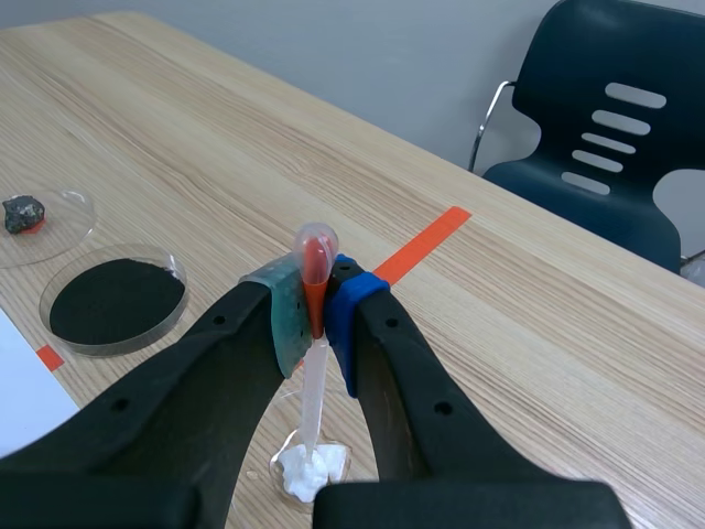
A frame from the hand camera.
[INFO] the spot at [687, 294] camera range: 359 mm.
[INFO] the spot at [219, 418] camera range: 76 mm.
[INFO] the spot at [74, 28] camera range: 620 mm.
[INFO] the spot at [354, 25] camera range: 965 mm.
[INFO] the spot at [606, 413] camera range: 273 mm.
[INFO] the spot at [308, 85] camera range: 1096 mm.
